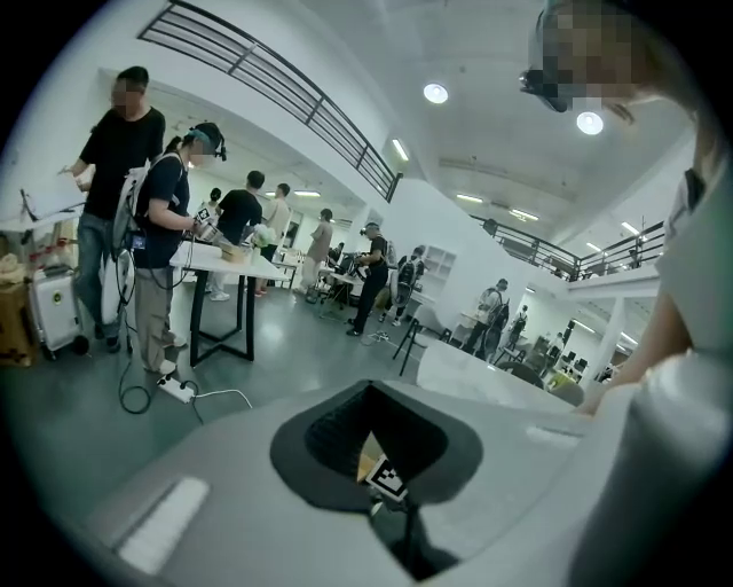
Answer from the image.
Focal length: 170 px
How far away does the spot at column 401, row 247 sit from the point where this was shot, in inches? approximately 160.8in
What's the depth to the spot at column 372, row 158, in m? approximately 3.409m
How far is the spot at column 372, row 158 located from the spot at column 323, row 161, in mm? approximately 1520mm
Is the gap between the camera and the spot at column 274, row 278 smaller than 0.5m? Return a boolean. false
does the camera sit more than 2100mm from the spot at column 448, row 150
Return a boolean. true
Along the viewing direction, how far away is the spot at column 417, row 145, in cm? approximately 424.3cm
